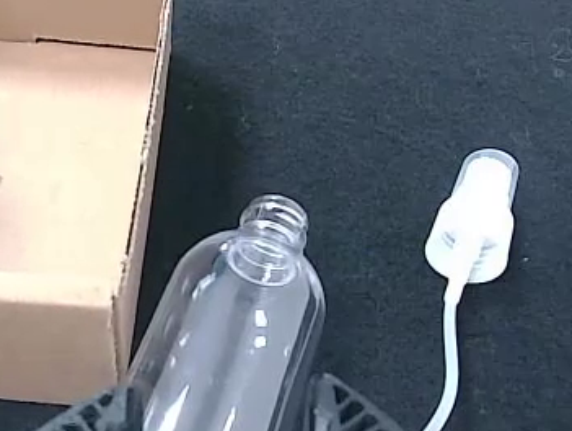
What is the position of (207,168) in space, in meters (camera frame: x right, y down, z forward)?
(-0.026, -0.016, 0.250)

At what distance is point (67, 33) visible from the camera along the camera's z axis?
268 mm

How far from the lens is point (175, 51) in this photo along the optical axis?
0.942 ft

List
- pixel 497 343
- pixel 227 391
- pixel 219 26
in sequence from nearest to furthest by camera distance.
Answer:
pixel 227 391 < pixel 497 343 < pixel 219 26

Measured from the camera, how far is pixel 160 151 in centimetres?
25.3

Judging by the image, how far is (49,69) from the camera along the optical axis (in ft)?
0.868

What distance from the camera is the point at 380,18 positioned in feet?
1.024

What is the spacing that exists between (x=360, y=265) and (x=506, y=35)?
13.5cm

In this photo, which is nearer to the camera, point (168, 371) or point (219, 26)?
point (168, 371)

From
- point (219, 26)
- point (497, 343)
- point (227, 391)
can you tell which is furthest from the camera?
point (219, 26)

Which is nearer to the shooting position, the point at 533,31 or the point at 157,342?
the point at 157,342

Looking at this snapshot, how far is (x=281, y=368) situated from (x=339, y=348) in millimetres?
45

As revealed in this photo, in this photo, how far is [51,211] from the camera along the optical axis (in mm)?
227

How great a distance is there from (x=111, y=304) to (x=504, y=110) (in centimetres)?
18.9

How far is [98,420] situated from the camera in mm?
118

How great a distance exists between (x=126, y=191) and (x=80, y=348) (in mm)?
84

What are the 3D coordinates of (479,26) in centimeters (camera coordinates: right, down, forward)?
(7.6, -7.5, 31.6)

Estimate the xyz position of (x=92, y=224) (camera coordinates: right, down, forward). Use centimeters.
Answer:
(-6.0, 0.3, 22.6)

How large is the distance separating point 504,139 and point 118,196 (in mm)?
138

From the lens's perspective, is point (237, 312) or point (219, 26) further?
point (219, 26)

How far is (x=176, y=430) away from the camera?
6.08 inches

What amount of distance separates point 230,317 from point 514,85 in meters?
0.171

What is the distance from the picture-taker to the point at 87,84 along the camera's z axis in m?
0.262
